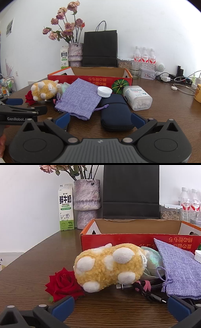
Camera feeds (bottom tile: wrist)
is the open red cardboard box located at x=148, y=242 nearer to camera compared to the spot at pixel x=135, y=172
Yes.
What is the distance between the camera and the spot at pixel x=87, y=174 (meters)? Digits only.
0.67
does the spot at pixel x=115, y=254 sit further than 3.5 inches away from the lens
Yes.
